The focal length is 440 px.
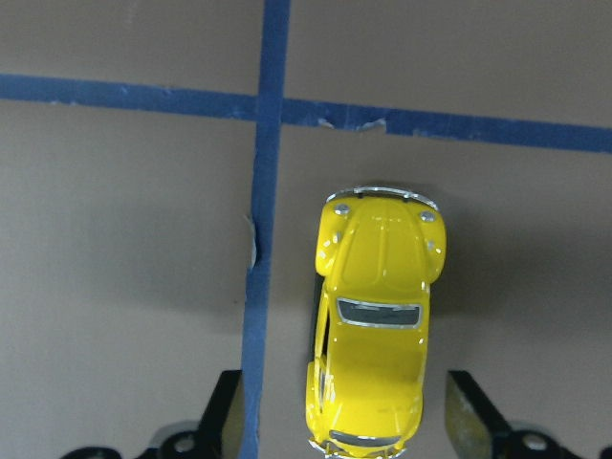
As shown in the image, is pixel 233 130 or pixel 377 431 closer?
pixel 377 431

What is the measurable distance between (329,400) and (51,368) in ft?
0.433

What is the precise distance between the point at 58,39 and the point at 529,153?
195 millimetres

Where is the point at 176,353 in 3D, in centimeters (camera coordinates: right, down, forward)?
(-6.0, 5.6, 19.9)

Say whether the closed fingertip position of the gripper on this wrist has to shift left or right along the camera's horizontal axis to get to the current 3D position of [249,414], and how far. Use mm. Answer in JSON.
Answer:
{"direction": "left", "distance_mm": 40}

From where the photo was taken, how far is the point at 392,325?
15.7 centimetres

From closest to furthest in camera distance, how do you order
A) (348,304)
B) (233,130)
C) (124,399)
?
1. (348,304)
2. (233,130)
3. (124,399)

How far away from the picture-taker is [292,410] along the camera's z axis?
20.2 cm

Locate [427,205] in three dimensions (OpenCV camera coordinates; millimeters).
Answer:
(47, -10, 178)

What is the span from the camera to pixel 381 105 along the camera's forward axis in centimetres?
17.7

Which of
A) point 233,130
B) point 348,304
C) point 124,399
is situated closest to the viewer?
point 348,304

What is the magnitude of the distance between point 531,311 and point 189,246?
0.150 metres

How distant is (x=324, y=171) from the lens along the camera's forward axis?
183 millimetres

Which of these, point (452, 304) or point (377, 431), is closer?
point (377, 431)

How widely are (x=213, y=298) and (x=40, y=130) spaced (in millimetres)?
101

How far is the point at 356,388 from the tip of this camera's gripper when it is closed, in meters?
0.005

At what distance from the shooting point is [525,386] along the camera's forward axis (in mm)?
198

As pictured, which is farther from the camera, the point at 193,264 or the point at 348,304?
the point at 193,264

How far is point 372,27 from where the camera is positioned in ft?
0.566

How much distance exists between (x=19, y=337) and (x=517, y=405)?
0.228 m

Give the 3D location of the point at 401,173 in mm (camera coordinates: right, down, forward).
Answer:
(37, -23, 182)

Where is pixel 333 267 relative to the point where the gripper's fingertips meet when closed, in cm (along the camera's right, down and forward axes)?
(-0.3, -4.4, 0.3)

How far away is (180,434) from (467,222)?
5.33 inches

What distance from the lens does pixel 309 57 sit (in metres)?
0.175

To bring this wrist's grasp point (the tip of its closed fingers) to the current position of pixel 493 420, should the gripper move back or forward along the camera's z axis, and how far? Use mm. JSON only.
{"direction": "back", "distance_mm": 42}

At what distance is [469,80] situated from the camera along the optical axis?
17.5 centimetres

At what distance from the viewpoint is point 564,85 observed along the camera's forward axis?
17.5 centimetres
